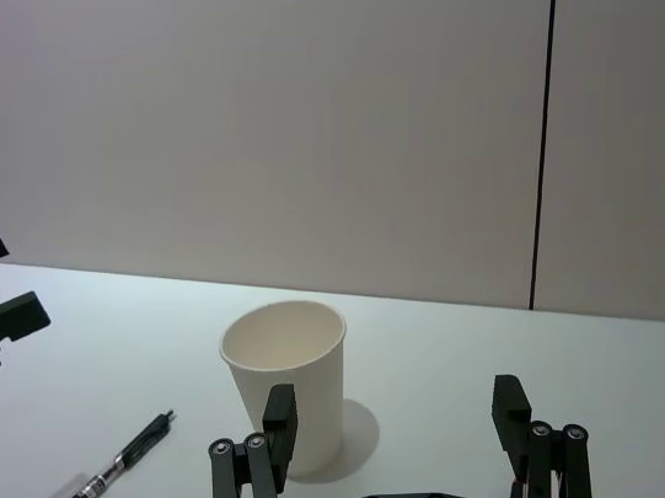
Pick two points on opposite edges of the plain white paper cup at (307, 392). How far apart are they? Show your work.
Actual size: about 12.7 cm
Opposite edges: (268, 305), (335, 454)
Size in pixels = sqrt((335 - 268)^2 + (454 - 305)^2) = 163 px
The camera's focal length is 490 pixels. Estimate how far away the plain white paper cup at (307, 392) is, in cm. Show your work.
Distance = focal length * actual size / size in pixels = 490 * 12.7 / 163 = 38.2 cm
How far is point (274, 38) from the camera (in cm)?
49.2
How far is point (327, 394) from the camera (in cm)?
33.9
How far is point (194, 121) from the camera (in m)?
0.561
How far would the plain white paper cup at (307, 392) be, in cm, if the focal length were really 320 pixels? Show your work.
Distance = focal length * actual size / size in pixels = 320 * 12.7 / 163 = 24.9 cm
